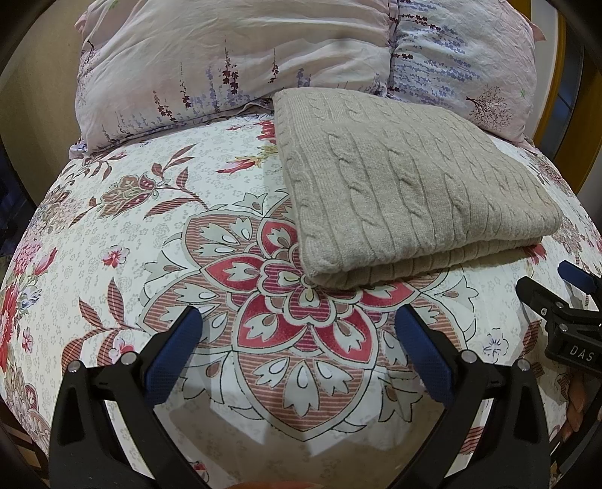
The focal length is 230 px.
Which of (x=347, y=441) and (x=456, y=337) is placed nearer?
(x=347, y=441)

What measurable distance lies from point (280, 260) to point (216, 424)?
3.87 inches

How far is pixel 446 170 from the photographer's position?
0.112 metres

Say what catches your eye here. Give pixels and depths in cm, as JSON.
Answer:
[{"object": "floral bedsheet", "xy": [151, 233], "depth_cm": 15.1}, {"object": "pillows", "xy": [226, 56], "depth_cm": 20.3}]

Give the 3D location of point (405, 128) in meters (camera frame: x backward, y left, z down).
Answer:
(-0.146, -0.081, -0.090)

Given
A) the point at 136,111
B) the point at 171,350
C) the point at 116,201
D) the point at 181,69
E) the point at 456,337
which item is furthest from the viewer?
the point at 136,111

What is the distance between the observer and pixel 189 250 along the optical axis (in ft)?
0.468

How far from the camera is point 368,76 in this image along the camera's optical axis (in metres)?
0.252

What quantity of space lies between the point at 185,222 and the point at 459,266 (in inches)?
7.95

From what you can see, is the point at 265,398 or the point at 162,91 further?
the point at 162,91

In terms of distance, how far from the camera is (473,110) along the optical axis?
11.49 inches

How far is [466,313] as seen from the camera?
0.111m

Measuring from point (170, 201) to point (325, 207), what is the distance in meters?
0.140

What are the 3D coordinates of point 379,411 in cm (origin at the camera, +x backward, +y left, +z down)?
(-8.5, -3.8, 7.8)

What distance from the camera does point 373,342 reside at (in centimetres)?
10.6

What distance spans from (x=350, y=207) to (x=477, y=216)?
0.254 feet

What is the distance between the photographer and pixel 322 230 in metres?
0.106

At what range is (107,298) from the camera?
11.6 cm
